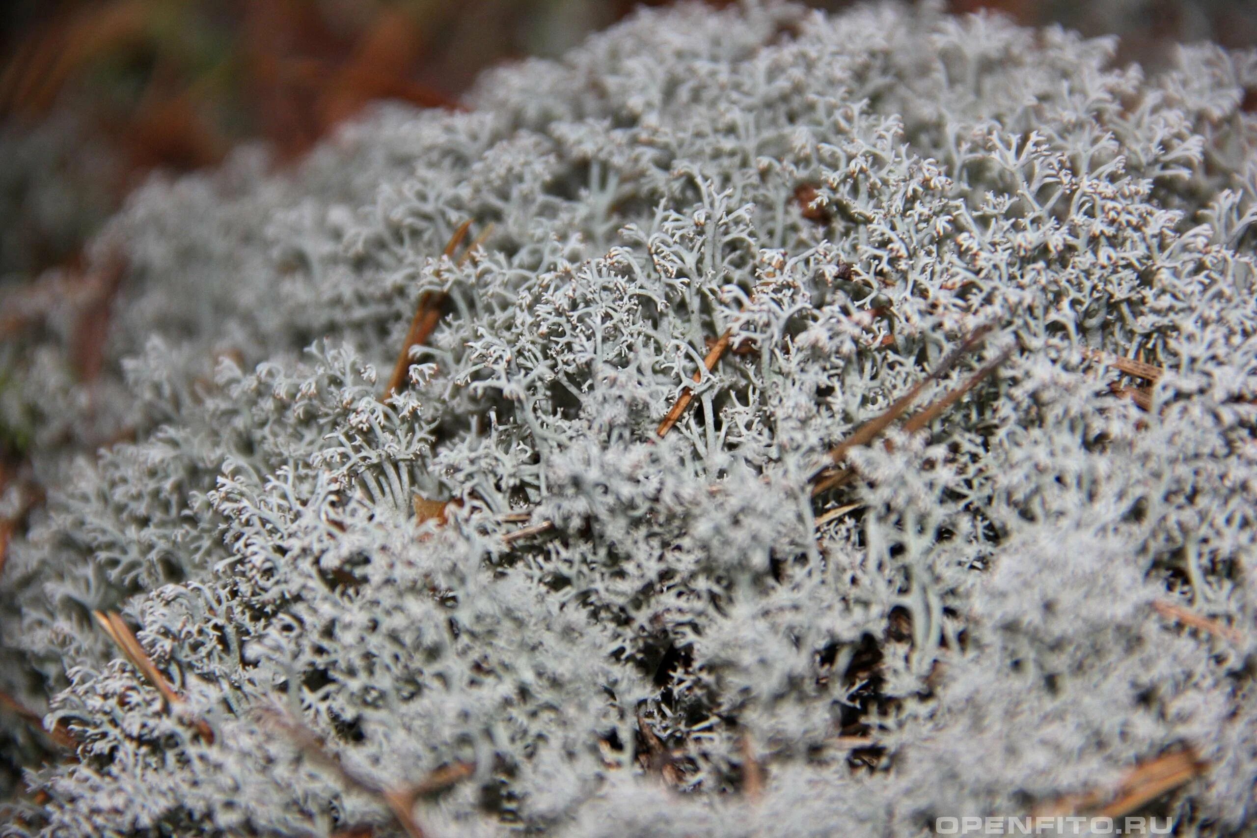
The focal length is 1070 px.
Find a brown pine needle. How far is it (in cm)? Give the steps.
Position in the image: (425, 317)
Edges: (386, 398), (470, 219)
Size in pixels = √((470 - 386)² + (398 - 219)²) = 198 px
True size ≈ 3.3 cm
Distance = focal length · true size / size in pixels = 1070 · 3.3 / 198 = 17.8 cm
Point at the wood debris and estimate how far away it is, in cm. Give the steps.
Position in the image: (903, 406)
Edges: (812, 485), (1011, 349)
Size in pixels = √((1011 - 812)² + (485 - 349)²) = 241 px
True size ≈ 3.3 cm
Distance = focal length · true size / size in pixels = 1070 · 3.3 / 241 = 14.7 cm
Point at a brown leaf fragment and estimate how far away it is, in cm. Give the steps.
Position in the image: (1132, 788)
Edges: (1036, 814), (1207, 763)
Size in pixels = √((1207 - 1036)² + (814 - 763)²) = 178 px
True size ≈ 2.1 cm
Distance = focal length · true size / size in pixels = 1070 · 2.1 / 178 = 12.6 cm
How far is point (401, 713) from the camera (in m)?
0.137
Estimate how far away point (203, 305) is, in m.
0.225
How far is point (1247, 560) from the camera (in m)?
0.134
